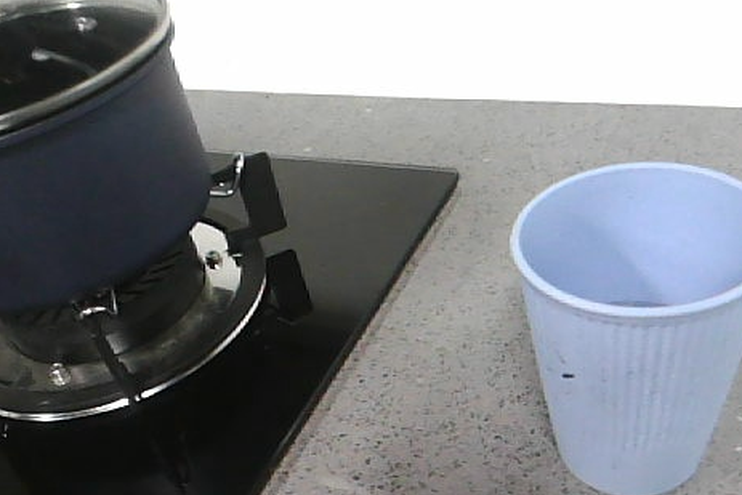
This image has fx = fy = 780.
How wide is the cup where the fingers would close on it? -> 7.7 cm.
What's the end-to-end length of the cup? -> 11.8 cm.
